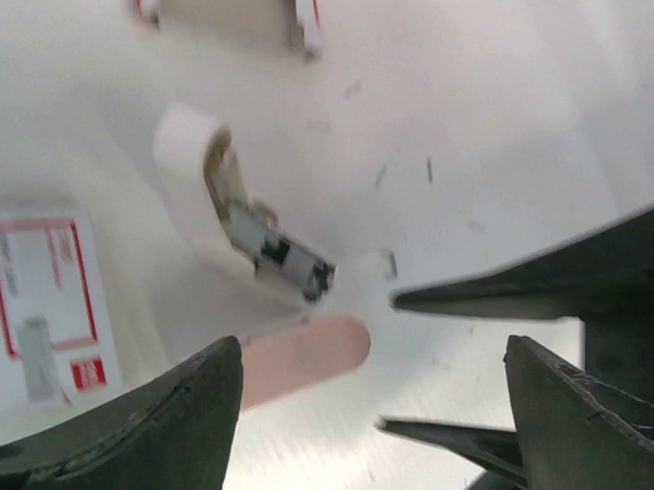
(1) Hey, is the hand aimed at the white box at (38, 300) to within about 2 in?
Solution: no
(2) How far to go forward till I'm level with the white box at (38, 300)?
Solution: roughly 2.6 cm
